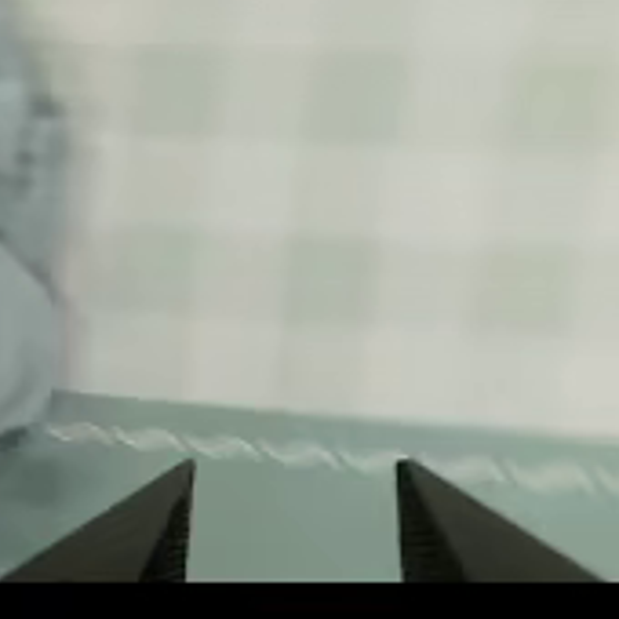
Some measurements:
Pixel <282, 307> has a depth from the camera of 37.2 cm.
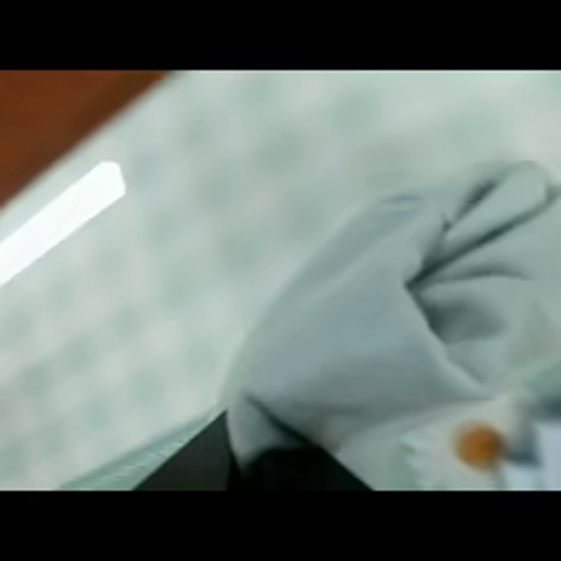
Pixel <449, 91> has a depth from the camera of 50.9 cm.
